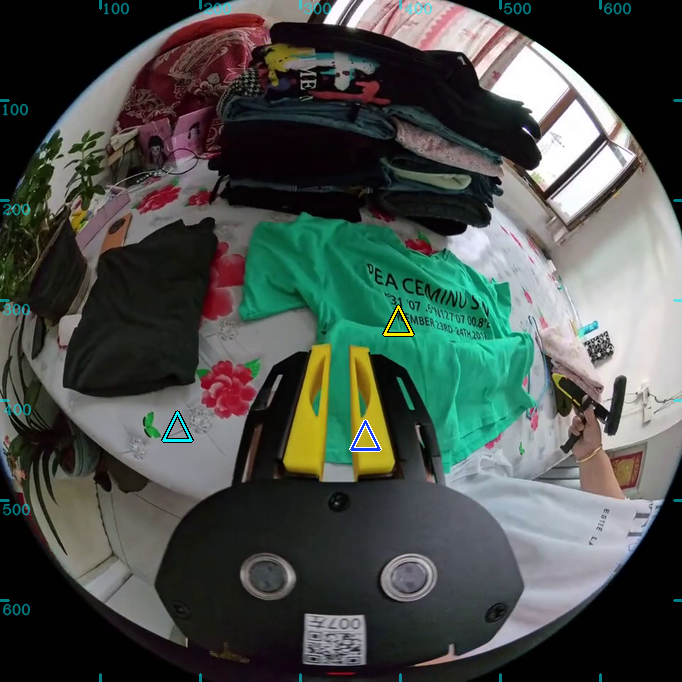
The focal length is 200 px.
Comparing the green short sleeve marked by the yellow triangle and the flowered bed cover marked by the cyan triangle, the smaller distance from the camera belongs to the flowered bed cover.
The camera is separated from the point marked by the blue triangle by three inches.
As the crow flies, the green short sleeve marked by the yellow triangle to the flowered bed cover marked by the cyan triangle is seventeen inches.
